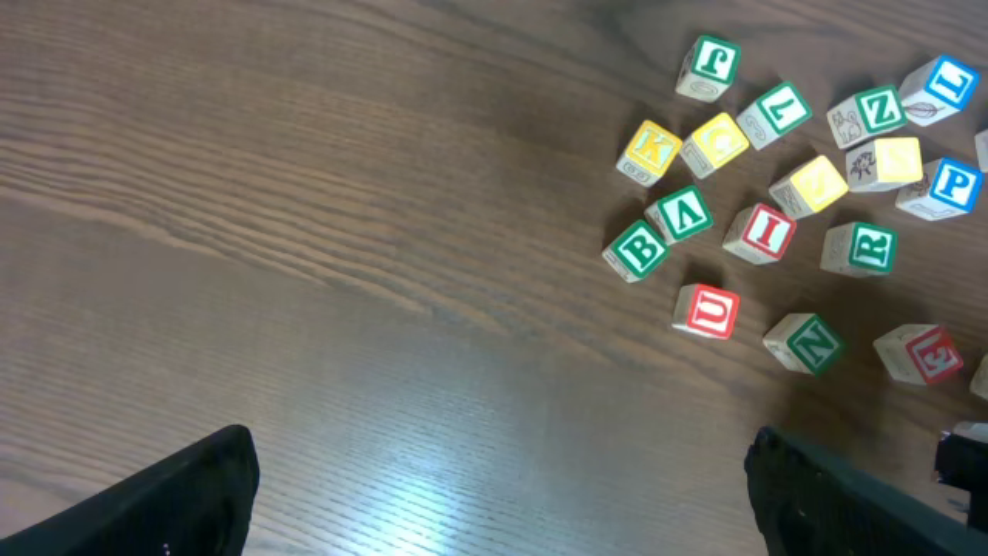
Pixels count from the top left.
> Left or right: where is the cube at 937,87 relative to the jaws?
right
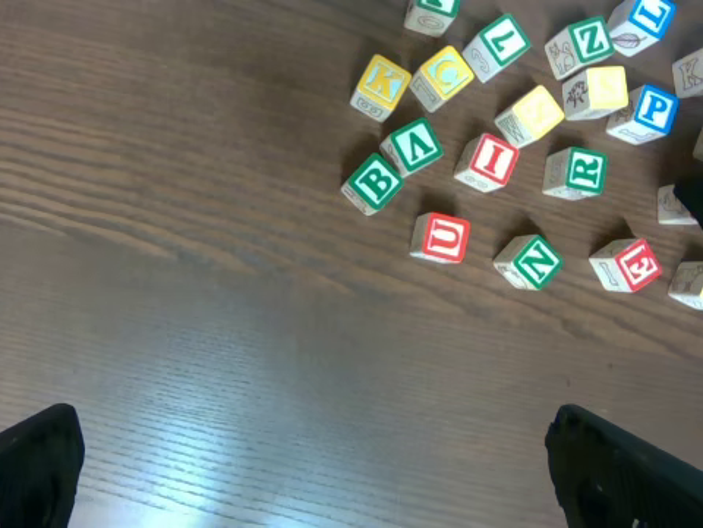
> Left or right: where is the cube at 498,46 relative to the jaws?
right
